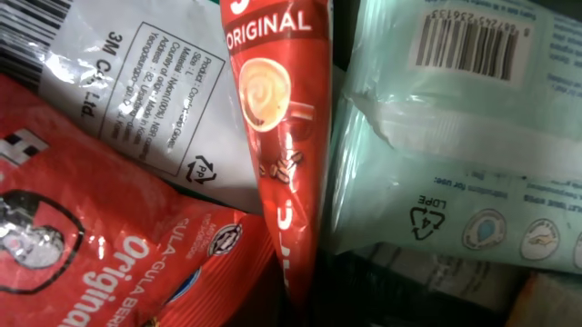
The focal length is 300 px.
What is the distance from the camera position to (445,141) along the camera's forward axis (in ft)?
0.24

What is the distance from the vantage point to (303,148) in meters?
0.07

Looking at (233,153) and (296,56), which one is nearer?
(296,56)

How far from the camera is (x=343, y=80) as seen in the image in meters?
0.08

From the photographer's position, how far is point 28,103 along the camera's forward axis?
0.207ft

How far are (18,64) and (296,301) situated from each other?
8.8cm

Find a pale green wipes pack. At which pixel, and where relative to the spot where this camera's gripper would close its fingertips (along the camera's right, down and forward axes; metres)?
[455, 136], offset (0.041, -0.040, -0.023)

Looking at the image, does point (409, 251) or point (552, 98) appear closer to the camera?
point (552, 98)

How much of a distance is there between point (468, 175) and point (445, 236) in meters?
0.02

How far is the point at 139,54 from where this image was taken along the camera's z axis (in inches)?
2.90

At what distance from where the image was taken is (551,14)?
0.243 feet

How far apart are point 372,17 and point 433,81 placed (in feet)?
0.07

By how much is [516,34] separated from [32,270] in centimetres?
11.7

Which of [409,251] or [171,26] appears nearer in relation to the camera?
[171,26]

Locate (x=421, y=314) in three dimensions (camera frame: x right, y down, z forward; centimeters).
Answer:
(4.5, 5.3, 10.2)

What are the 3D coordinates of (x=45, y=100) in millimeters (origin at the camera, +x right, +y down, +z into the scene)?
(-60, -15, 71)

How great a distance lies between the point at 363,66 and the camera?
0.244ft

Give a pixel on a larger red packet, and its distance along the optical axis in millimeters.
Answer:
[82,245], 57 millimeters

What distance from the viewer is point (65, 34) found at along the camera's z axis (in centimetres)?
7.0
